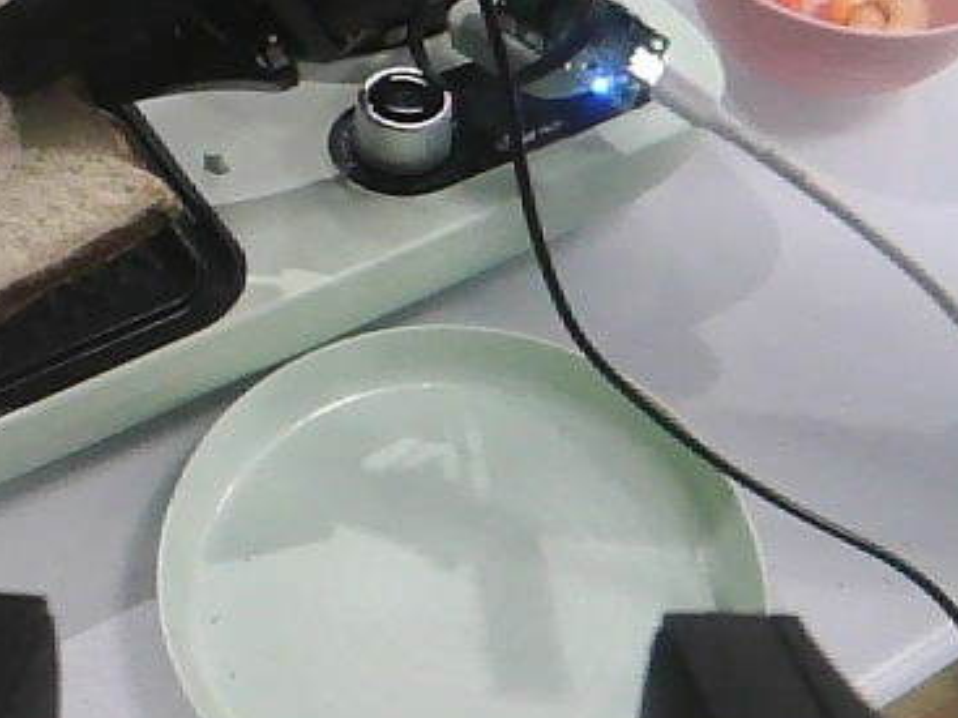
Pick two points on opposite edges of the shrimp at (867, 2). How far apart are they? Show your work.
Real size ≈ 4.5 cm
Edge pixels: (826, 2), (927, 2)
Size in pixels = 927 - 826 = 101 px
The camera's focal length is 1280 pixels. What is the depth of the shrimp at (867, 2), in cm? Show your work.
Distance = focal length × real size / size in pixels = 1280 × 4.5 / 101 = 57.0 cm
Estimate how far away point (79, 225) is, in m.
0.354
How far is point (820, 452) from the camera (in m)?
0.442
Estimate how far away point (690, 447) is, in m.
0.416
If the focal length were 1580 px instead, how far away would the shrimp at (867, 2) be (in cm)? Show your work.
Distance = focal length × real size / size in pixels = 1580 × 4.5 / 101 = 70.4 cm
